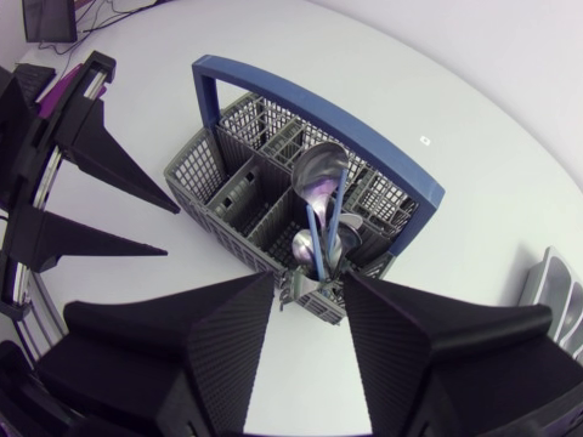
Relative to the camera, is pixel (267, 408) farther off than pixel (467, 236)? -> No.
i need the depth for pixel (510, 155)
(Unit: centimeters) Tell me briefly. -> Pixel (510, 155) is at a depth of 41.7 centimeters.
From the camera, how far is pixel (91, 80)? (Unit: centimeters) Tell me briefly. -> The distance between the lens and pixel (91, 80) is 12.0 centimeters.
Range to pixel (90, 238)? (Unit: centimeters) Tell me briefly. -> From the lens, pixel (90, 238) is about 11.3 centimeters away.
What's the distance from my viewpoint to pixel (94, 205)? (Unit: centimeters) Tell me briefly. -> Pixel (94, 205) appears at a camera distance of 36.2 centimeters.
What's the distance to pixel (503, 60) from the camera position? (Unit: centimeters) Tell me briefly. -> By my estimate, pixel (503, 60) is 39.1 centimeters from the camera.
